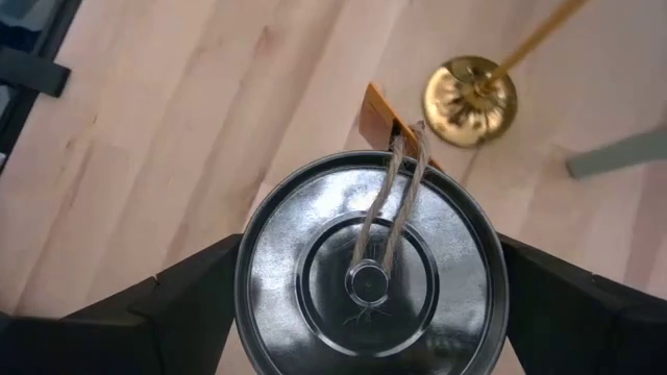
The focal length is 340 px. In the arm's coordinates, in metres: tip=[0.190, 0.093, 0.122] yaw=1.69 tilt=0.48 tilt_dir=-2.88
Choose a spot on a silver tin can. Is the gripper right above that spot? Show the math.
Silver tin can: at (371, 272)
Going straight down, the gripper lands at: (364, 248)
Offset right in the picture ≈ 0.001 m
Offset up in the picture ≈ -0.005 m
Picture right, in the arm's axes = (cos(yaw), sin(yaw)) = (cos(1.69), sin(1.69)) = (-0.119, 0.993)
Picture up, in the arm's axes = (-sin(yaw), cos(yaw)) = (-0.993, -0.119)
Move = offset right × picture right + offset up × picture up = 0.001 × (-0.119, 0.993) + (-0.005) × (-0.993, -0.119) = (0.005, 0.002) m
New position = tip + move = (0.190, 0.093) + (0.005, 0.002) = (0.195, 0.095) m
Length of the move = √(0.005² + 0.002²) = 0.005 m
Lined up (within 0.02 m)? 0.005 < 0.02, so yes
